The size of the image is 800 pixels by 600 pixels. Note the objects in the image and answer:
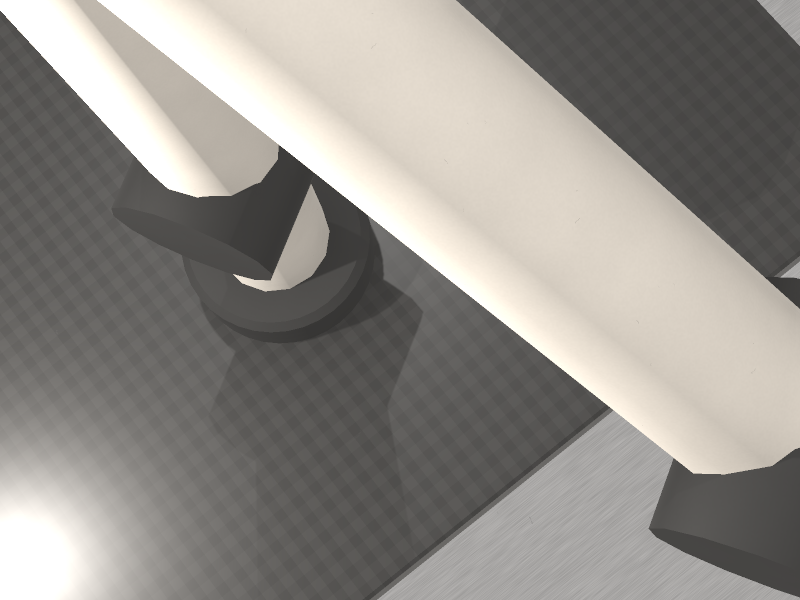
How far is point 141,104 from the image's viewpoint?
20.07 inches

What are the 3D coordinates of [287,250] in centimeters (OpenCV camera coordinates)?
(-5.1, -2.2, 69.6)

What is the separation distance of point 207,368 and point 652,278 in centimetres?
42.7

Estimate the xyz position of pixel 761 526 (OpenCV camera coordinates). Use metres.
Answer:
(0.096, 0.060, 0.411)

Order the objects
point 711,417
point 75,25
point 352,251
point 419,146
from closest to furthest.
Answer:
1. point 419,146
2. point 711,417
3. point 75,25
4. point 352,251

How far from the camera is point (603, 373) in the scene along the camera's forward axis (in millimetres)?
400

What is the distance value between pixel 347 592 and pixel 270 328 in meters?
0.134

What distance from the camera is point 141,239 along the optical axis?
2.619 feet

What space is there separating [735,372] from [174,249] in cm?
32.1

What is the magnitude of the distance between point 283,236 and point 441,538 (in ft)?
0.662

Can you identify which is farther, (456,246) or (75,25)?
(75,25)

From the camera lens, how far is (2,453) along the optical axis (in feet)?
2.554

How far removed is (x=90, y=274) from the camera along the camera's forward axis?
796 millimetres

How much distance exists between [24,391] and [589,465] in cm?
84.1

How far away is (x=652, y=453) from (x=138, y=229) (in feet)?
3.168

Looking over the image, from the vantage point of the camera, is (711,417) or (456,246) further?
(711,417)

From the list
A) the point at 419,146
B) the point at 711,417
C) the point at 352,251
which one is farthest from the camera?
the point at 352,251

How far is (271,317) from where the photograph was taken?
2.452 feet

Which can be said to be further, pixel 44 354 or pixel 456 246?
pixel 44 354

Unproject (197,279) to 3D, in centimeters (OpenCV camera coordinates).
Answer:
(-9.9, -1.0, 75.5)

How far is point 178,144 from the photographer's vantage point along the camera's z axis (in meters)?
0.547

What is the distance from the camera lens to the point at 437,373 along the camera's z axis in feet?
2.528

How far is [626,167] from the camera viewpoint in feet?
1.279
